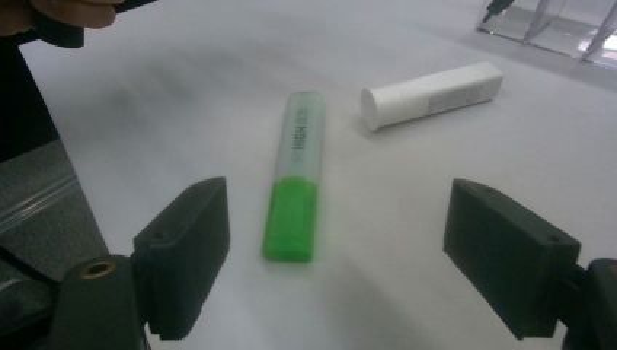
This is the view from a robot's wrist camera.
> If a spotlight crossed the photo starting at the left edge, would it light the white tube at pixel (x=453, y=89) after or before lighting the centre?
after
> In standard image coordinates, is the x value of the white tube less than half the image width?
no
